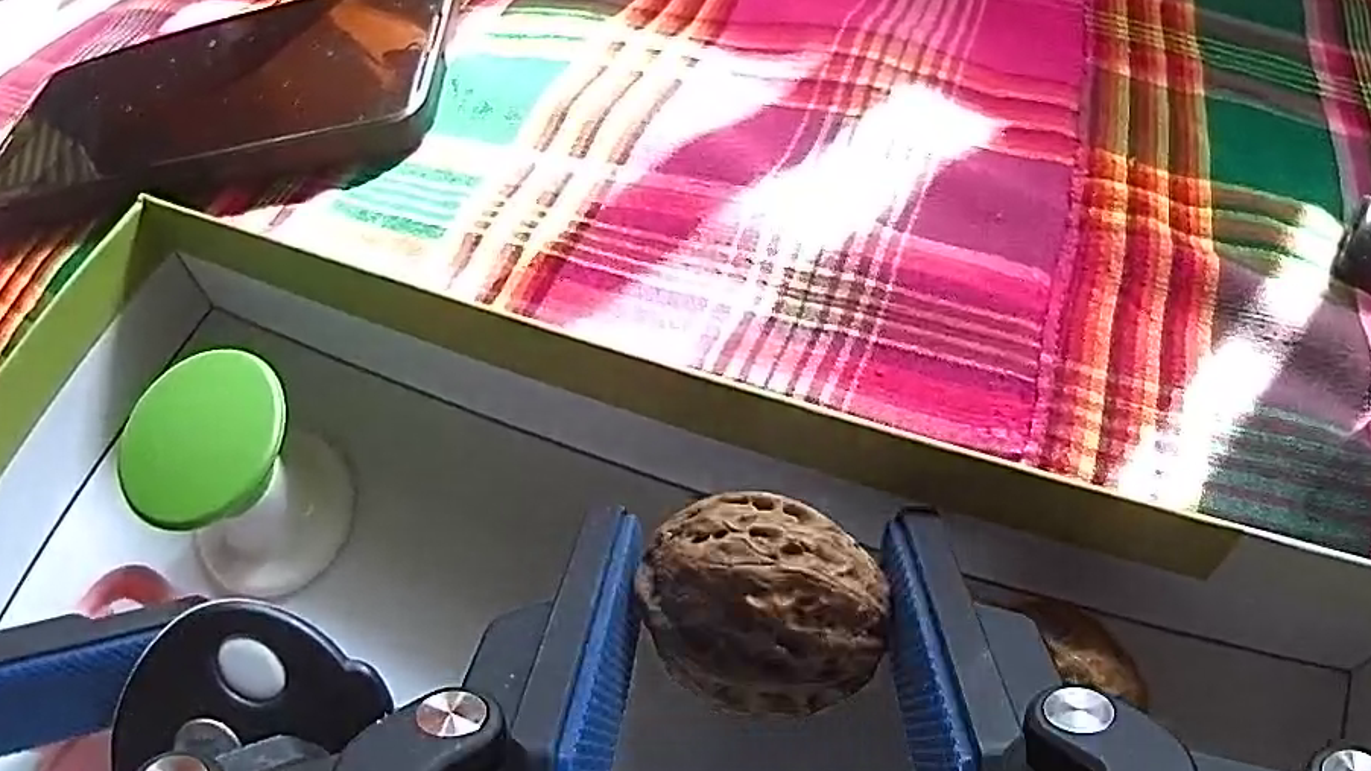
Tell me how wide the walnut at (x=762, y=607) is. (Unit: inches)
1.2 inches
